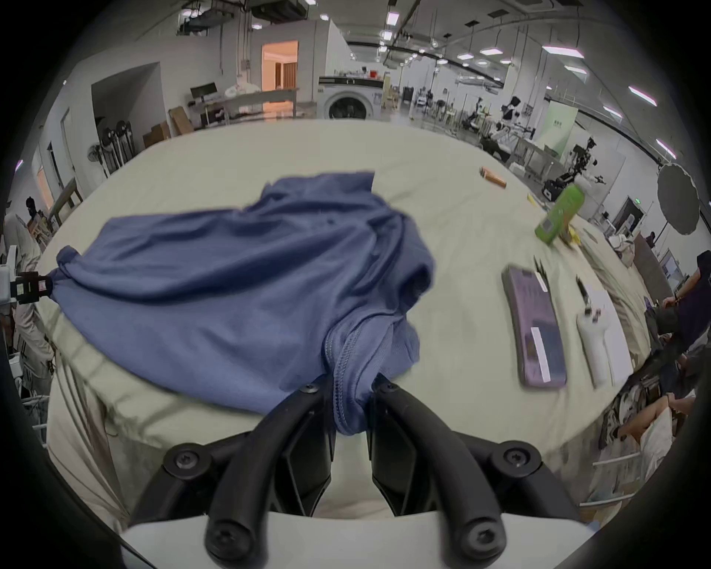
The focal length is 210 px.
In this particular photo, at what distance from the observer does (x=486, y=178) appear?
1.591 feet

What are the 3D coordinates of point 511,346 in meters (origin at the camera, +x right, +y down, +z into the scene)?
(0.168, 0.066, 0.181)

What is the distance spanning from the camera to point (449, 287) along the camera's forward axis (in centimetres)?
22.0

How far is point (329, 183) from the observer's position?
0.927ft

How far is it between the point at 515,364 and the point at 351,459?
0.18 metres

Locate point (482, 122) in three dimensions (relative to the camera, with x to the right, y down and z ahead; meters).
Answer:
(4.318, -5.535, 4.881)

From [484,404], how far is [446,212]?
284mm

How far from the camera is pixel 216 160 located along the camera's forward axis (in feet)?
1.34

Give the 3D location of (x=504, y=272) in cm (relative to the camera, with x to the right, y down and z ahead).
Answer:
(20.5, -1.8, 24.4)

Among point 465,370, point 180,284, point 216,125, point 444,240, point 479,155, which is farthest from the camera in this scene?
point 216,125

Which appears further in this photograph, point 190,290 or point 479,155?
point 479,155

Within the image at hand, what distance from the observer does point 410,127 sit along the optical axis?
79.1 cm

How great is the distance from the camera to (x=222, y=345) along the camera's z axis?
0.486ft

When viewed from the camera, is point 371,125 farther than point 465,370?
Yes

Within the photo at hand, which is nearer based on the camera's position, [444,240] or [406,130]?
[444,240]

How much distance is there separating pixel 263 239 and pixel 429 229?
218 millimetres

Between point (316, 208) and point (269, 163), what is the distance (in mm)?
252

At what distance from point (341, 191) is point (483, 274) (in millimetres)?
223

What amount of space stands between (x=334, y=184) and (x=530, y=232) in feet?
1.34

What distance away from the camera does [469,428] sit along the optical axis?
5.25 inches

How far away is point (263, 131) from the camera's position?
1.926 feet

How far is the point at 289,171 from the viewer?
359 mm

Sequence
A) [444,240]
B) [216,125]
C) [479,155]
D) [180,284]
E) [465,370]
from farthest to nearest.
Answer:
[216,125] > [479,155] > [444,240] > [465,370] > [180,284]
